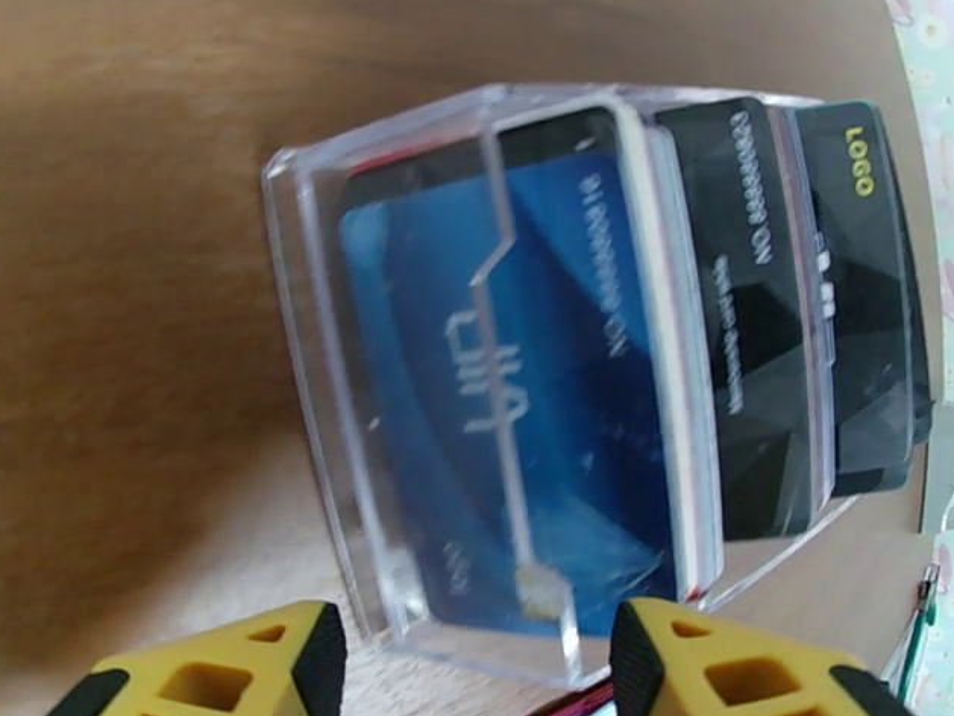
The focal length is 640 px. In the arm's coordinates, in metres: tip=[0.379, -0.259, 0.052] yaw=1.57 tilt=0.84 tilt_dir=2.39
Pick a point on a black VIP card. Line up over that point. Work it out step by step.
Black VIP card: at (880, 372)
Where the gripper would land: (387, 561)
Error right in the picture ≈ 0.081 m
Error up in the picture ≈ 0.037 m
Picture right, in the arm's axes = (cos(yaw), sin(yaw)) = (cos(1.57), sin(1.57)) = (0.001, 1.000)
Picture up, in the arm's axes = (-sin(yaw), cos(yaw)) = (-1.000, 0.001)
Move = error right × picture right + error up × picture up = 0.081 × (0.001, 1.000) + 0.037 × (-1.000, 0.001) = (-0.037, 0.081) m
Goal = tip + move = (0.379, -0.259) + (-0.037, 0.081) = (0.342, -0.178) m
Distance to move = √((-0.037)² + 0.081²) = 0.089 m
Lined up already (within 0.02 m)? 0.089 ≥ 0.02, so no
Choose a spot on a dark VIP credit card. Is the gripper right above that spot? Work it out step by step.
Dark VIP credit card: at (745, 248)
Where the gripper would land: (387, 561)
Error right in the picture ≈ 0.035 m
Error up in the picture ≈ 0.059 m
Picture right, in the arm's axes = (cos(yaw), sin(yaw)) = (cos(1.57), sin(1.57)) = (0.001, 1.000)
Picture up, in the arm's axes = (-sin(yaw), cos(yaw)) = (-1.000, 0.001)
Move = error right × picture right + error up × picture up = 0.035 × (0.001, 1.000) + 0.059 × (-1.000, 0.001) = (-0.059, 0.035) m
Goal = tip + move = (0.379, -0.259) + (-0.059, 0.035) = (0.320, -0.224) m
Distance to move = √((-0.059)² + 0.035²) = 0.069 m
Lined up (within 0.02 m)? 0.069 ≥ 0.02, so no
